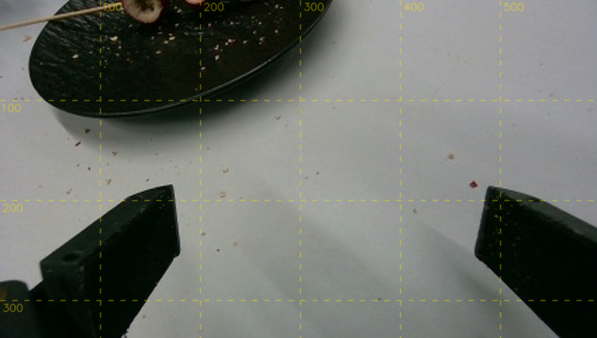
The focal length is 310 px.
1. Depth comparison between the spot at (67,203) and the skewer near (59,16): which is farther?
Of the spot at (67,203) and the skewer near (59,16), the more remote from the camera is the skewer near (59,16).
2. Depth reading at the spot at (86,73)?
The spot at (86,73) lies at roughly 192 millimetres from the camera.
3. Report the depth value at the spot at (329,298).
The photo places the spot at (329,298) at a depth of 109 millimetres.
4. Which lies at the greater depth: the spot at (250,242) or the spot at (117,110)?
For the spot at (250,242) versus the spot at (117,110), the deeper object is the spot at (117,110).
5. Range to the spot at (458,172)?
The spot at (458,172) is at a depth of 127 millimetres.
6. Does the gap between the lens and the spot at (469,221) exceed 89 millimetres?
Yes.
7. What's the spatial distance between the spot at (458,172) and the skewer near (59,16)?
Straight-line distance, the spot at (458,172) to the skewer near (59,16): 284 millimetres.
